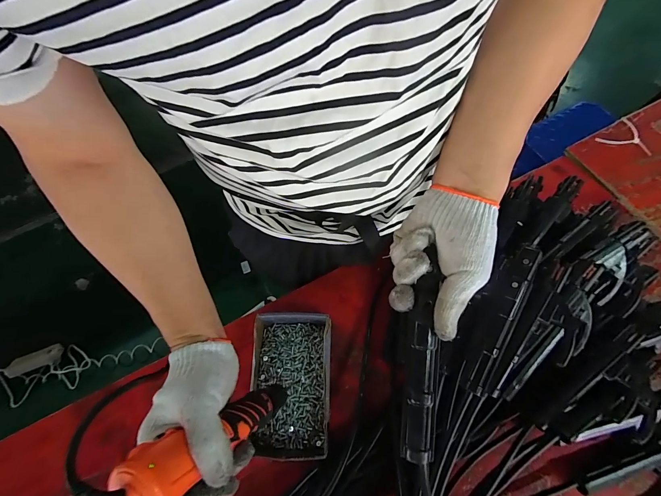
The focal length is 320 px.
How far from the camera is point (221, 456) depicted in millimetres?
257

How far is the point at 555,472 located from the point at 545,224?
1.173 ft

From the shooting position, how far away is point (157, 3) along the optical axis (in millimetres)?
154

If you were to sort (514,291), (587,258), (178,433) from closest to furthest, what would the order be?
(178,433), (514,291), (587,258)

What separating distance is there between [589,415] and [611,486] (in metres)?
0.132

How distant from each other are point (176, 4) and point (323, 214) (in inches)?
9.43

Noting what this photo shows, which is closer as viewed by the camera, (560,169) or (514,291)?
(514,291)

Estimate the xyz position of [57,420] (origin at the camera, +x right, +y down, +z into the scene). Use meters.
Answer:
(-0.428, 0.271, 0.503)

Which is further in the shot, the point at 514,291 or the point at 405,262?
the point at 514,291

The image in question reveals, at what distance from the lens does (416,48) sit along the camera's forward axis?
7.83 inches

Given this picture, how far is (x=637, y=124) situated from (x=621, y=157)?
4.01 inches

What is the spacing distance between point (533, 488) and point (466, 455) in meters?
0.108

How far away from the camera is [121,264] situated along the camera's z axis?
31.3cm

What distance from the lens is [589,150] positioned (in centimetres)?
69.9

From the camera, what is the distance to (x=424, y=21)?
0.186 meters

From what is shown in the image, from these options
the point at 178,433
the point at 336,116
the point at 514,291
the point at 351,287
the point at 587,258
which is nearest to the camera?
the point at 336,116

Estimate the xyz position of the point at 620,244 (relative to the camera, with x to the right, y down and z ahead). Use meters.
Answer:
(0.414, -0.005, 0.456)

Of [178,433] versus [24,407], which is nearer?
[178,433]

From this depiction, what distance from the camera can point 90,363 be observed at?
4.082 ft

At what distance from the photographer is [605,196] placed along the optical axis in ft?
2.101

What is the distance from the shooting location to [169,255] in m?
0.339

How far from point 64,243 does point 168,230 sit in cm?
167.7

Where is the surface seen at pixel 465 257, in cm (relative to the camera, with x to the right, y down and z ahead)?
(12.0, 0.9, 28.5)
